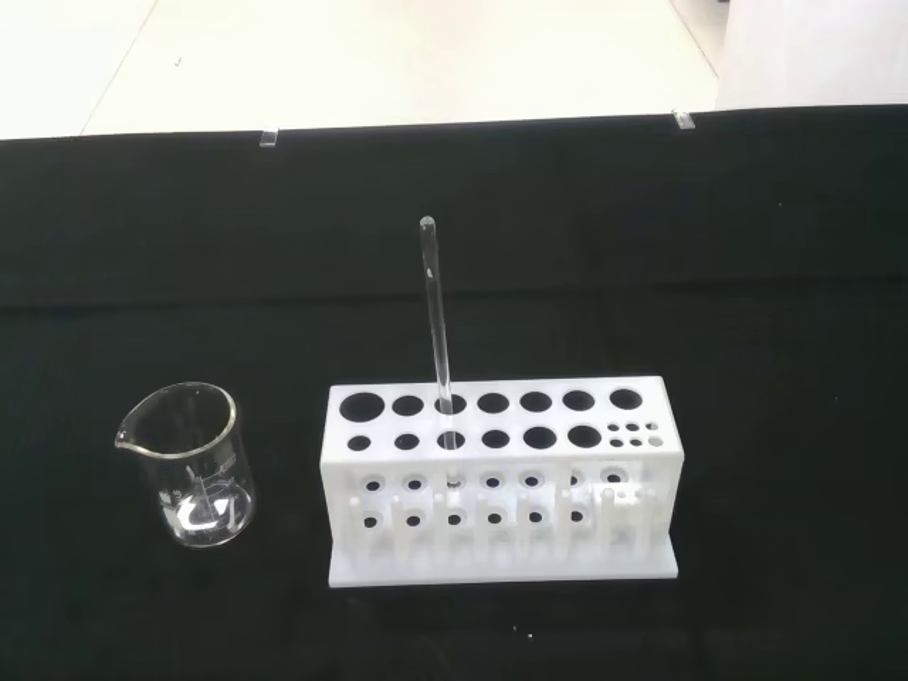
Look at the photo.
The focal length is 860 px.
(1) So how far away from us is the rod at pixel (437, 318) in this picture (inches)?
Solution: 20.0
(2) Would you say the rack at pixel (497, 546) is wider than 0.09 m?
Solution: Yes
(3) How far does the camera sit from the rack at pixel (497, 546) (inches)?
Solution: 23.1
